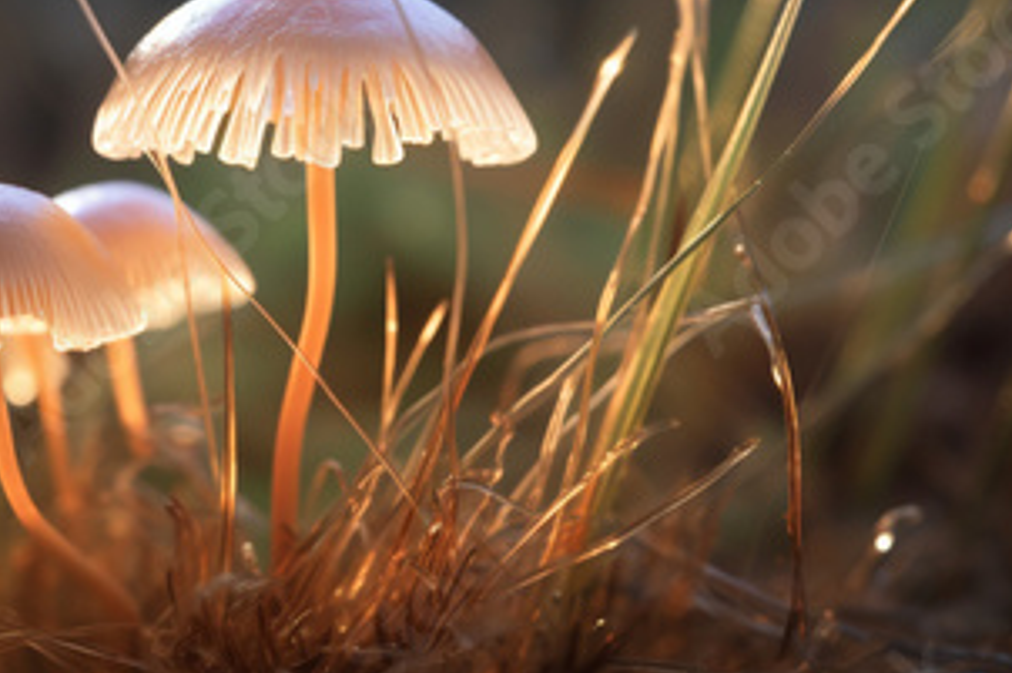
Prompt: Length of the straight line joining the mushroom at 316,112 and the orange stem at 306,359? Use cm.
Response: ~2.1 centimetres

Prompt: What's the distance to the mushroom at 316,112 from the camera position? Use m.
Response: Looks like 0.155 metres.

